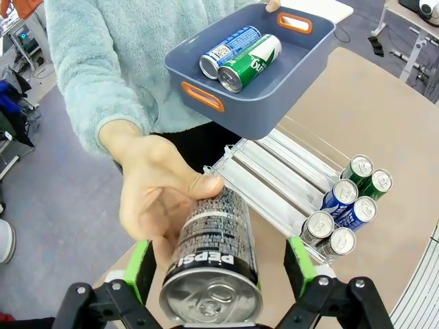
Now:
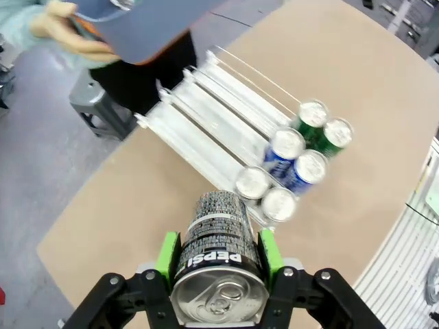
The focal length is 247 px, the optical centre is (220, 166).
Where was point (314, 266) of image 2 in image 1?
hidden
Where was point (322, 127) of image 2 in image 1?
[369, 176]
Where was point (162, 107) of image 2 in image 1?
[225, 161]
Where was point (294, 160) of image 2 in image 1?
[352, 205]
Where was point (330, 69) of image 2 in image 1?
[363, 125]
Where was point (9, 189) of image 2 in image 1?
[33, 226]
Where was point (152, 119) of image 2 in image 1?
[216, 171]
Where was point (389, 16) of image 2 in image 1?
[400, 62]
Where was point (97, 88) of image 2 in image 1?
hidden
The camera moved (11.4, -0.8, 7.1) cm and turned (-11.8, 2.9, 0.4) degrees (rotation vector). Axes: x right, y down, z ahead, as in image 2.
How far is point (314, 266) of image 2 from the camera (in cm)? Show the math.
In image 1: hidden, so can't triangulate
Estimated depth ~ 44.1 cm
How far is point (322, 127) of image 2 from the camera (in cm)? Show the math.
In image 1: (369, 176)
Lens distortion: too large to triangulate
Estimated depth ~ 37.5 cm
